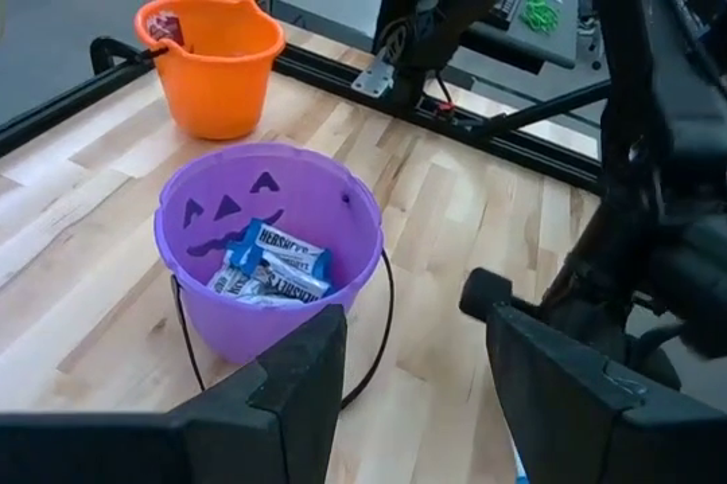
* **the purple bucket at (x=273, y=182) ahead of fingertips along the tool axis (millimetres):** 320
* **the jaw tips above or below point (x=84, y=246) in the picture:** below
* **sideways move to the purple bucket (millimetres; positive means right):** -112
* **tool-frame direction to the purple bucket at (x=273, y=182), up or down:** down
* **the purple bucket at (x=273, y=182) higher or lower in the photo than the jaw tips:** higher
